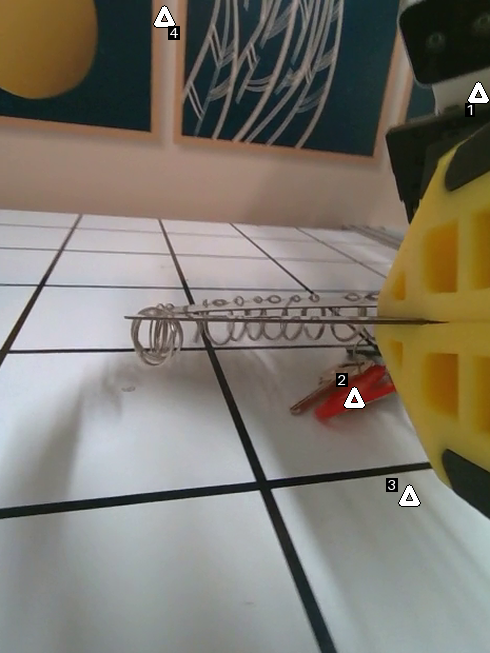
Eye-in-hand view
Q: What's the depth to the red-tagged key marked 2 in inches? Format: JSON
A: {"estimate_in": 7.2}
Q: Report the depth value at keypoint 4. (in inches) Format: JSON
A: {"estimate_in": 21.1}
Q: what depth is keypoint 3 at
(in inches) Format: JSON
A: {"estimate_in": 5.5}
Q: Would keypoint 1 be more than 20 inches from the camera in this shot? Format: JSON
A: {"estimate": false}
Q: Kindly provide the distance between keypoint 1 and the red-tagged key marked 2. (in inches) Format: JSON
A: {"estimate_in": 6.1}
